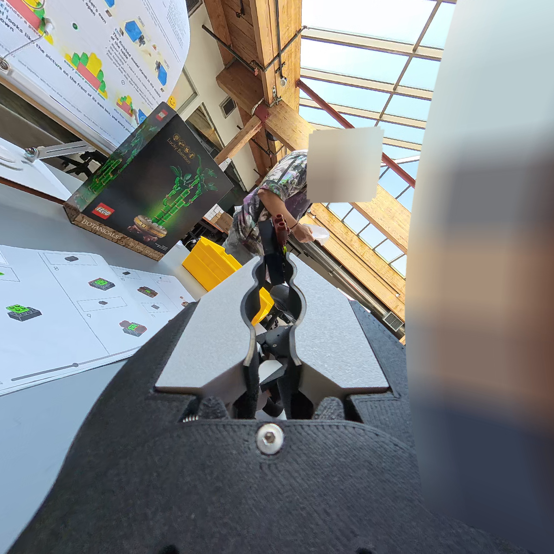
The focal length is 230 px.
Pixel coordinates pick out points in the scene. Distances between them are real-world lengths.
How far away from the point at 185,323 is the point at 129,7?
1.842ft

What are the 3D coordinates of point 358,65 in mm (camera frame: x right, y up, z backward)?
(1529, 3974, -4376)

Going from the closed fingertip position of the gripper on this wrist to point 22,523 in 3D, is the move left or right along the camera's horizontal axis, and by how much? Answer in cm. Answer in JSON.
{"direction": "left", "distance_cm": 13.7}

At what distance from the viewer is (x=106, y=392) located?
6.3 cm

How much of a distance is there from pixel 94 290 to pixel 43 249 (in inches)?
3.39

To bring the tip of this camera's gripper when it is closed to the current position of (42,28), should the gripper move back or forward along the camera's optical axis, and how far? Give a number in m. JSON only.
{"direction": "forward", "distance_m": 0.141}

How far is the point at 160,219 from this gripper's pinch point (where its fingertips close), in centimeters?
43.7

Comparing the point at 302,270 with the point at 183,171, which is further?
the point at 183,171

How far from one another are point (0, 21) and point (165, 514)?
0.488 m

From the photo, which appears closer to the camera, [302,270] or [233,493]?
[233,493]

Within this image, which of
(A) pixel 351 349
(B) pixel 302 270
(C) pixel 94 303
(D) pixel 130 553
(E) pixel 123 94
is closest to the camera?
(D) pixel 130 553

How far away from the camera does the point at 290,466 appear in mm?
46

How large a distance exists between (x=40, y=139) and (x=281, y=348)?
14.317ft

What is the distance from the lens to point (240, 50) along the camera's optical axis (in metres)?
4.409

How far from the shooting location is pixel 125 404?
6.0 centimetres

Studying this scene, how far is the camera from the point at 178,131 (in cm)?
40.7

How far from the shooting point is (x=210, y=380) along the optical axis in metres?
0.066

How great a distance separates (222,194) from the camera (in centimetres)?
55.3

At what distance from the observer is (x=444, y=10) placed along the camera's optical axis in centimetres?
326.1

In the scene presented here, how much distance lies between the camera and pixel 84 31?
1.089ft

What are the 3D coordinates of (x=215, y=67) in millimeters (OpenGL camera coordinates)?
(-1233, 4191, -4654)

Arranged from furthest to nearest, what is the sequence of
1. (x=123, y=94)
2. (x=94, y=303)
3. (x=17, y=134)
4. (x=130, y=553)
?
(x=17, y=134) → (x=123, y=94) → (x=94, y=303) → (x=130, y=553)

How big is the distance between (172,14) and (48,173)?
39.3 centimetres

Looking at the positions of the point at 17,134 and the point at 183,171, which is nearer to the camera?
the point at 183,171

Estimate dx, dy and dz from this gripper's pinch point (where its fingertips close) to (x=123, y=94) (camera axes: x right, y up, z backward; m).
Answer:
(-0.274, 0.312, -0.262)

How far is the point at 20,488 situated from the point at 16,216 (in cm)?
33.1

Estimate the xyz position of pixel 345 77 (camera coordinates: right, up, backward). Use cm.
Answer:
(136.9, 399.6, -466.2)
